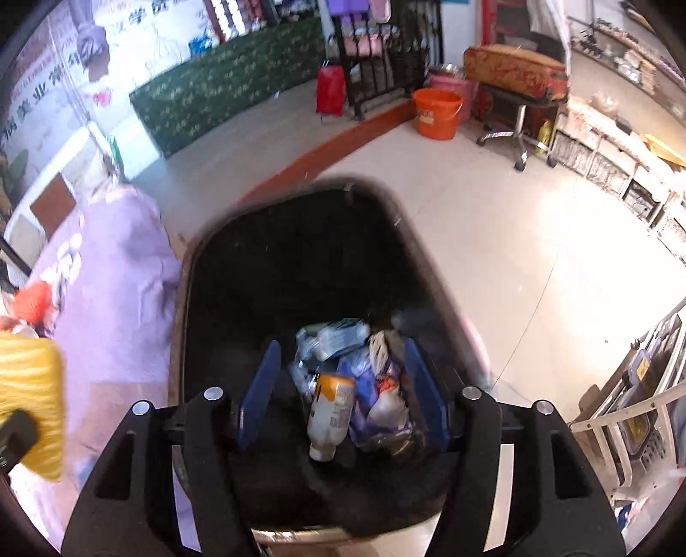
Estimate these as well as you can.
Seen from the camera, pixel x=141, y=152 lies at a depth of 1.83m.
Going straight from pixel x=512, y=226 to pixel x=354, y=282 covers 0.93m.
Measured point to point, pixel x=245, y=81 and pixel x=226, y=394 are 2.67m apart.
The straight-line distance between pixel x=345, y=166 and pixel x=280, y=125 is 0.64m.
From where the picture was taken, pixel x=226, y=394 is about 0.07m away.
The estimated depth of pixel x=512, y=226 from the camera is 0.94m.
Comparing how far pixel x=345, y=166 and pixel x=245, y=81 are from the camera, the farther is pixel x=245, y=81.
